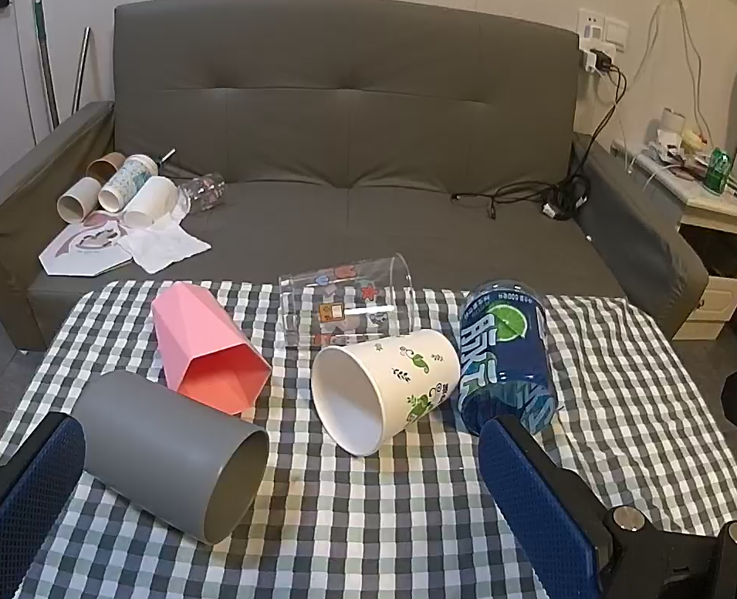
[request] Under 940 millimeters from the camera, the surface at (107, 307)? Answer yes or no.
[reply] Yes.
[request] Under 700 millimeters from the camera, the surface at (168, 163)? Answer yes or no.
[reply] No.
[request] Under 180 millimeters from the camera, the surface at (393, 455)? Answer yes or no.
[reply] No.
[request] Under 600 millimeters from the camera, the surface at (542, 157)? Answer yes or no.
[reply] No.
